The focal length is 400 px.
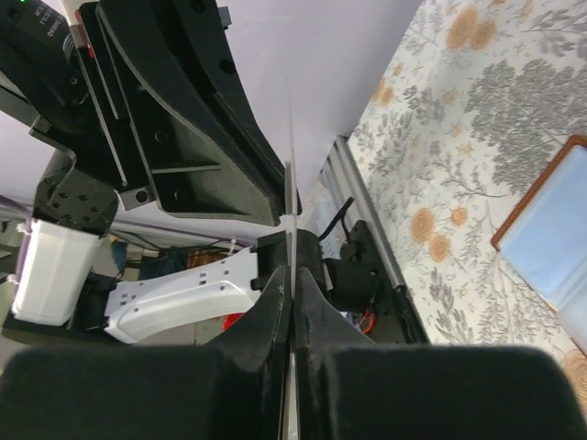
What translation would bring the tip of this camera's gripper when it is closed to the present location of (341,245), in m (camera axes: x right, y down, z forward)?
(0.072, 0.018, 0.449)

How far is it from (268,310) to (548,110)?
1.048ft

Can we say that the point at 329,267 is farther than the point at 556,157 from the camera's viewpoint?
Yes

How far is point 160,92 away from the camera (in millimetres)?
169

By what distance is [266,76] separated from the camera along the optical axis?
59.7cm

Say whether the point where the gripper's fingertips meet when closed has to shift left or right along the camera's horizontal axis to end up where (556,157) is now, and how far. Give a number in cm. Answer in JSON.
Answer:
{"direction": "right", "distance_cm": 19.7}

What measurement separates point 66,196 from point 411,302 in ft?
1.13

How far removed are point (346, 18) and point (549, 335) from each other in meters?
0.46

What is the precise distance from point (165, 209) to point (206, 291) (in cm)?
25.1

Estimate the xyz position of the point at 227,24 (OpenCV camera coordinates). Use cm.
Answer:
(-3.6, -10.7, 21.7)

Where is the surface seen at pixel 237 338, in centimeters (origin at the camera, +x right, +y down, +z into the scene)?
(-1.1, 2.4, 7.9)

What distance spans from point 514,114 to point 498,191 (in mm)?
69

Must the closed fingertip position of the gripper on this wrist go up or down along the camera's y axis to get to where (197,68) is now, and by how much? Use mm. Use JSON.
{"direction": "up", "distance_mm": 90}

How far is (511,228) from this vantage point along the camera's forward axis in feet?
1.03

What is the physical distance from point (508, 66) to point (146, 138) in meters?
0.33

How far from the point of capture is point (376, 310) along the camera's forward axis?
468mm

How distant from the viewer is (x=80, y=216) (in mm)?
319

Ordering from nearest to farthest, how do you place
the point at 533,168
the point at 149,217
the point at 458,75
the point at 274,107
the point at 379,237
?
the point at 533,168, the point at 458,75, the point at 379,237, the point at 274,107, the point at 149,217

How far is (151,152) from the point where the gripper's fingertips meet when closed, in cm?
9.6

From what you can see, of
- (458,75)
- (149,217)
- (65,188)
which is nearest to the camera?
(65,188)

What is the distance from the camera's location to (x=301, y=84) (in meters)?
0.61

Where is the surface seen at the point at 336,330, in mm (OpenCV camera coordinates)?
(9, 23, 84)

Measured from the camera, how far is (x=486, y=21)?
39.9cm

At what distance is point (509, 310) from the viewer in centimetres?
31.1

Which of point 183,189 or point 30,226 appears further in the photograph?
point 30,226

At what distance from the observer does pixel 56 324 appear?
0.42 metres

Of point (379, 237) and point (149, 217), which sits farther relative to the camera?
point (149, 217)
